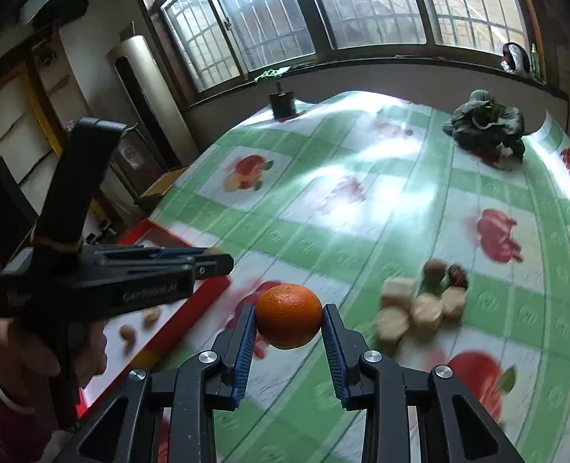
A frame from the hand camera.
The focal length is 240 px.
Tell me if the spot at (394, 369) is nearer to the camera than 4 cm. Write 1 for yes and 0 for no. 0
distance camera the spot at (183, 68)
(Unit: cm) 167.0
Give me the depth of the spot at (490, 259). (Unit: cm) 18.0
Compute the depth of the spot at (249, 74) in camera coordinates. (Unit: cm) 149.0
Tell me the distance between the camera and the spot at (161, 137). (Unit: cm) 166.6
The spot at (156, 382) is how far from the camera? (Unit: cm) 6.3
